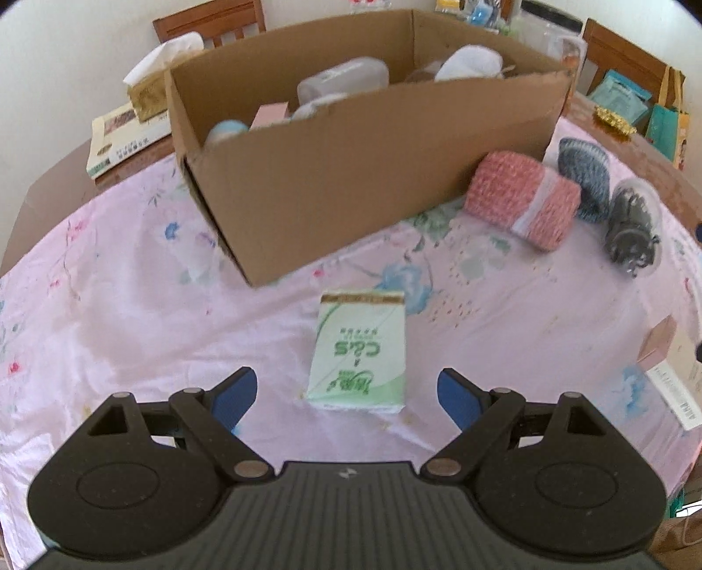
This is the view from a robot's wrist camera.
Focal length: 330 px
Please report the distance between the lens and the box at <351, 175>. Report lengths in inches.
Its depth is about 6.5 inches.
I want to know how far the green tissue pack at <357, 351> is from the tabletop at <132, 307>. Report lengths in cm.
approx 17.3 centimetres
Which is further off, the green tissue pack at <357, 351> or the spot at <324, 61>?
Looks like the spot at <324, 61>.
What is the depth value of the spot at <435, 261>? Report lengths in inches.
I'd say 8.2 inches.
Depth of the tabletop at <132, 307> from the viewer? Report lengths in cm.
About 20.5 centimetres from the camera.
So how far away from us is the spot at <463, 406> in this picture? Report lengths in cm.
The depth is 11.1 centimetres.
